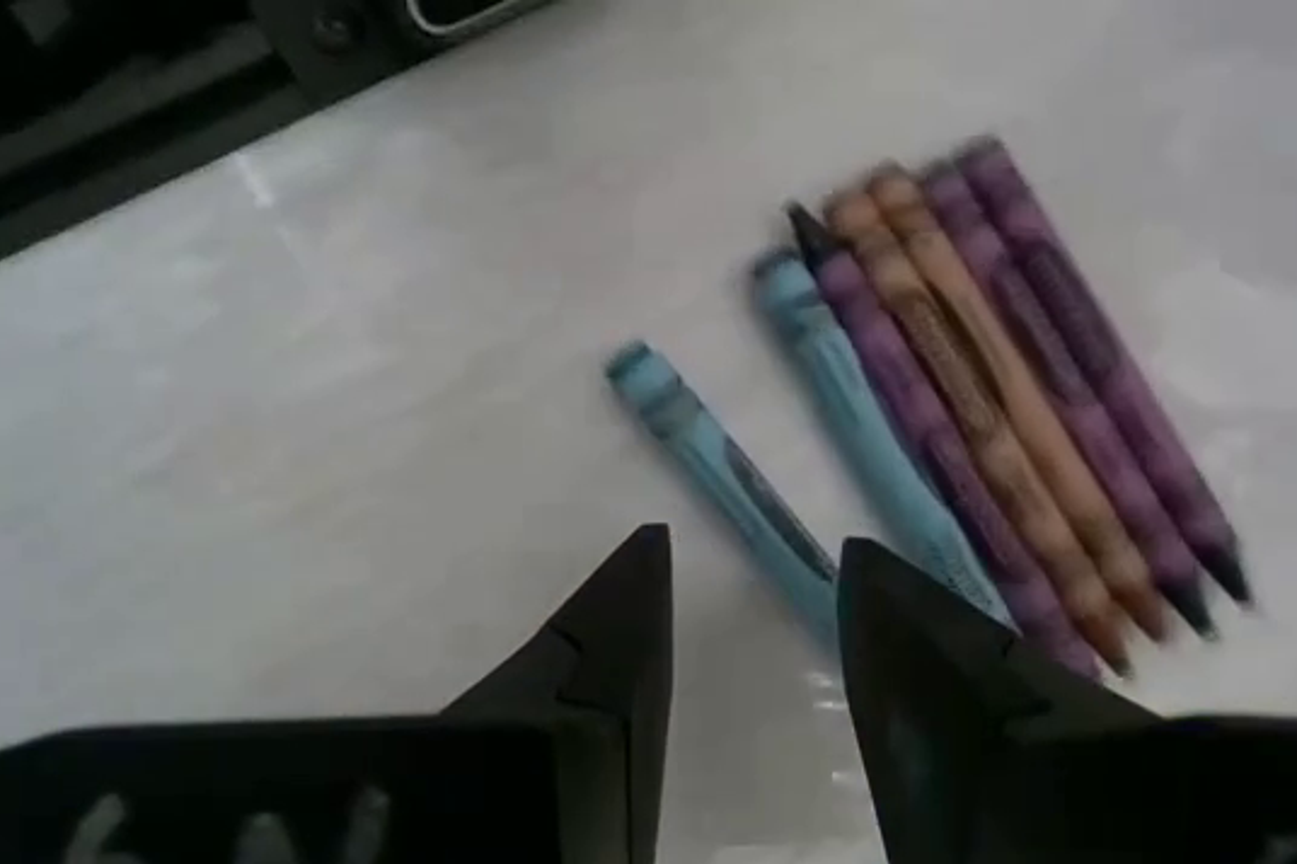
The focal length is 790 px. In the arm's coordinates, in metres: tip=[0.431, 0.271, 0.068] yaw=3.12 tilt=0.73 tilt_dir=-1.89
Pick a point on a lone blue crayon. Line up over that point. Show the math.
Lone blue crayon: at (719, 465)
Going straight down, the gripper lands at: (729, 587)
Error right in the image ≈ -0.002 m
Error up in the image ≈ 0.018 m
Image right, in the arm's axes = (cos(yaw), sin(yaw)) = (cos(3.12), sin(3.12)) = (-1.000, 0.022)
Image up, in the arm's axes = (-sin(yaw), cos(yaw)) = (-0.022, -1.000)
Move = error right × image right + error up × image up = -0.002 × (-1.000, 0.022) + 0.018 × (-0.022, -1.000) = (0.002, -0.018) m
New position = tip + move = (0.431, 0.271) + (0.002, -0.018) = (0.433, 0.253) m
Length of the move = √(0.002² + (-0.018)²) = 0.018 m
Already lined up (within 0.02 m)? 0.018 < 0.02, so yes
